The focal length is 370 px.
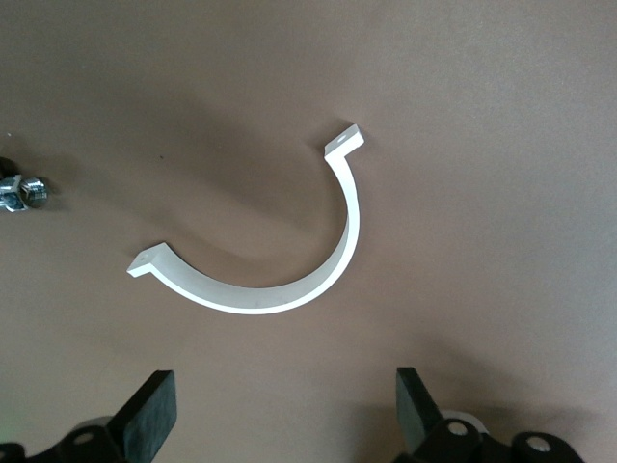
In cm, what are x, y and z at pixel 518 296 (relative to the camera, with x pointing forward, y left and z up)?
(29.8, -16.6, -4.9)

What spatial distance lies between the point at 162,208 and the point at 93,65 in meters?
0.099

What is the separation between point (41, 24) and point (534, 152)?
0.310 meters

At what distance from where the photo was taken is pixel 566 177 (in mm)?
250

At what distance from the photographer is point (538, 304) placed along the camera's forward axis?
11.88 inches

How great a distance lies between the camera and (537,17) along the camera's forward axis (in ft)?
0.673

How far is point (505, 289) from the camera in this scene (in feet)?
0.970

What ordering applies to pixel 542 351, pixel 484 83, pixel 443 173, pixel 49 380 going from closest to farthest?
pixel 484 83, pixel 443 173, pixel 542 351, pixel 49 380

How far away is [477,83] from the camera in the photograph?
8.76 inches

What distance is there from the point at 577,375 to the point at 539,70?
0.280 m

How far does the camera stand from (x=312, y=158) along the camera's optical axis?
248 millimetres

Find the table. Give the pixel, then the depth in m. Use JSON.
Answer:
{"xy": [286, 416], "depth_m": 0.383}

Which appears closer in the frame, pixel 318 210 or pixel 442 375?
pixel 318 210

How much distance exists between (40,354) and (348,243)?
0.315 meters

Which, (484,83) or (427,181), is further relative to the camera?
(427,181)

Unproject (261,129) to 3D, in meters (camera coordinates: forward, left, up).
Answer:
(0.240, 0.032, 0.068)

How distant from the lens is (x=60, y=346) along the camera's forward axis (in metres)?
0.344

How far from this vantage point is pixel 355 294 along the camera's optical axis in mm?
303
